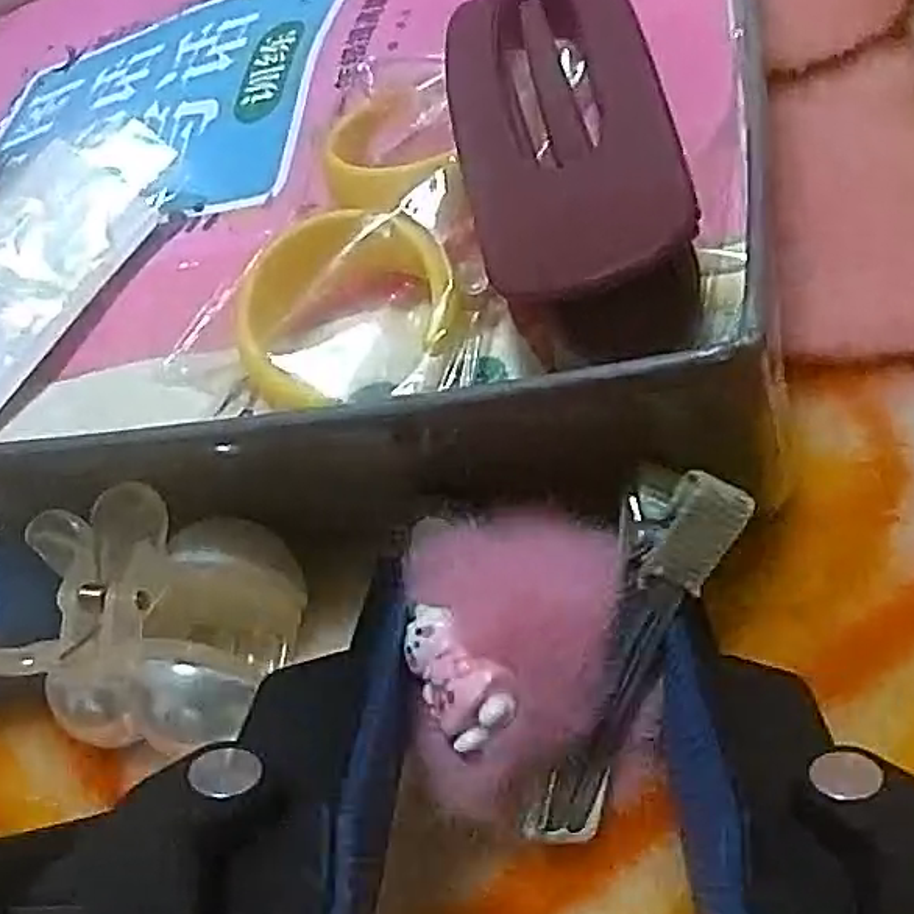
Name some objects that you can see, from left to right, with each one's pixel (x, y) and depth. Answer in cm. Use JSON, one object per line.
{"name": "yellow ring", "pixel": [315, 251], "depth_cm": 15.7}
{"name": "yellow ring", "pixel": [356, 181], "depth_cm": 16.1}

